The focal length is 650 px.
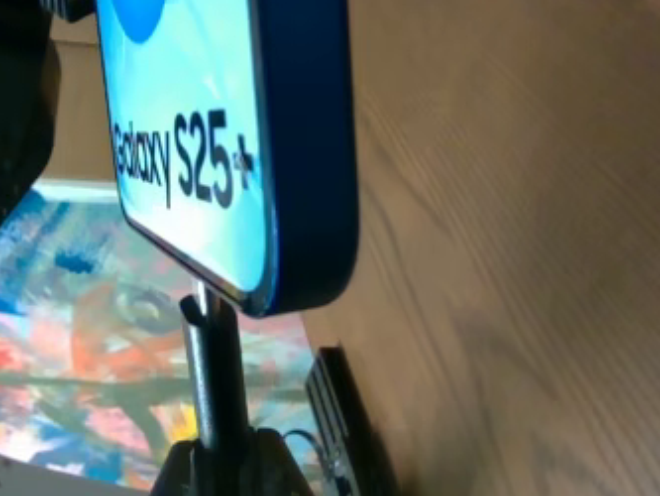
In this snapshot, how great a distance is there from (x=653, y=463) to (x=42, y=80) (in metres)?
0.309

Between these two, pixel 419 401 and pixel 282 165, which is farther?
pixel 419 401

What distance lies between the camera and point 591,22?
0.368 meters

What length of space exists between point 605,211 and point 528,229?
2.24 inches

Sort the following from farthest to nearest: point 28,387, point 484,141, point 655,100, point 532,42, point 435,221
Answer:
point 28,387
point 435,221
point 484,141
point 532,42
point 655,100

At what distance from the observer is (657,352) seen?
0.322m

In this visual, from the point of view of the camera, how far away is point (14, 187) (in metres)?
0.221

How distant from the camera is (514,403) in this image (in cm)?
40.8

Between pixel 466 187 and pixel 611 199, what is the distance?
0.125m

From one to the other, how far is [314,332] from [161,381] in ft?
1.817

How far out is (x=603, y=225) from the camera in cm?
35.4

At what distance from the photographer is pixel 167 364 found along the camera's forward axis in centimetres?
113.8

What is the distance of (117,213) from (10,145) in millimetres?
737

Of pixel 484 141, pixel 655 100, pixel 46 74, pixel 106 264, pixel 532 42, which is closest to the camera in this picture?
pixel 46 74

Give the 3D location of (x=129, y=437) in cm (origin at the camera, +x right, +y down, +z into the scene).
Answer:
(-39.8, 37.9, 123.3)

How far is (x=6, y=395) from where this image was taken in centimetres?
110.0

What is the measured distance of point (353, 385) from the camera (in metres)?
0.613

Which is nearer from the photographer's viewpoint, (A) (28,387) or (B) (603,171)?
(B) (603,171)

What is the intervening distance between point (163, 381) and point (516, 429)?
877 millimetres

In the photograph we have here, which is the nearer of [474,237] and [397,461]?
[474,237]

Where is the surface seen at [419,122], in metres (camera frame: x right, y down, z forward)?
(0.067, -0.099, 0.530)

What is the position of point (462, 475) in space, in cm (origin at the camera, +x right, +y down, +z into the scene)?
(8.5, 15.1, 45.0)

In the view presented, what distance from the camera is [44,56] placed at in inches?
8.66
